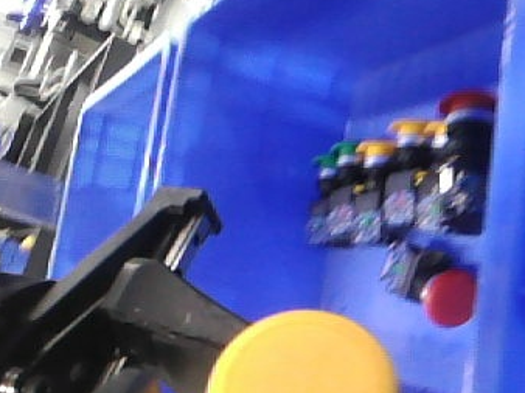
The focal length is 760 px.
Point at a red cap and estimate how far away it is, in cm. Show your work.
Position in the image: (448, 294)
Edges: (448, 271), (448, 326)
Apparent size = 326 - 271 = 55 px
True size ≈ 3.5 cm
Distance from the camera = focal length * true size / apparent size = 760 * 3.5 / 55 = 48.4 cm
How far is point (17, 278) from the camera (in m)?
0.210
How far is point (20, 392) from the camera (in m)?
0.190
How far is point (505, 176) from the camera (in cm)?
23.6
